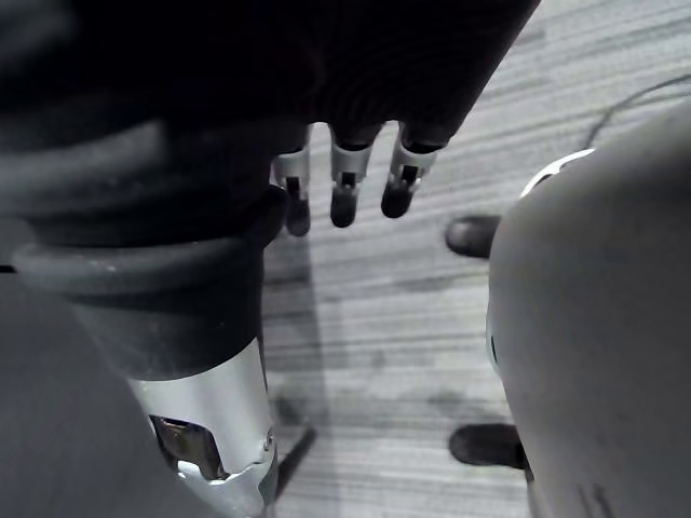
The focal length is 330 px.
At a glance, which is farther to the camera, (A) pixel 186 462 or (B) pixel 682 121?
(B) pixel 682 121

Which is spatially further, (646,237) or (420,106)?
(646,237)

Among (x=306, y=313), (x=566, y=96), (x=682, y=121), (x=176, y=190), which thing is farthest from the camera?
(x=306, y=313)

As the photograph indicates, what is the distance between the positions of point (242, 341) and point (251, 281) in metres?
0.014

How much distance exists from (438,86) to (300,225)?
0.330ft

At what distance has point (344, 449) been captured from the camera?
2.139 feet

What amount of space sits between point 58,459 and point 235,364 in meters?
0.256

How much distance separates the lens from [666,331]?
0.112 meters

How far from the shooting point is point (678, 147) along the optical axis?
110mm

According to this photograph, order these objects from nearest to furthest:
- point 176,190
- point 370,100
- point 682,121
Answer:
point 176,190, point 370,100, point 682,121

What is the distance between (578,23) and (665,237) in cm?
58.4

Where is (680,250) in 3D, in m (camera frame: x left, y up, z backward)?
(-0.113, 0.007, -0.105)

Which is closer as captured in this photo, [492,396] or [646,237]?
[646,237]

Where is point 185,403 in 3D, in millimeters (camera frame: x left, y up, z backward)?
(31, -27, -66)

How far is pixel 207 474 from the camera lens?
0.252 feet

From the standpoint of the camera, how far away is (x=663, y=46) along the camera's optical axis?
17.73 inches

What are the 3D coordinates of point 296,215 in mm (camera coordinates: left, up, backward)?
(20, 27, -154)

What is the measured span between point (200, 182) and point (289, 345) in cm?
66.9

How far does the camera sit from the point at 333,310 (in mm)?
653

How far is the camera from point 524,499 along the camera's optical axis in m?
0.546

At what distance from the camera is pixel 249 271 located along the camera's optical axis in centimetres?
6.4

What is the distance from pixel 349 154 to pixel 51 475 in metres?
0.289

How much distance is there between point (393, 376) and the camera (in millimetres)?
615
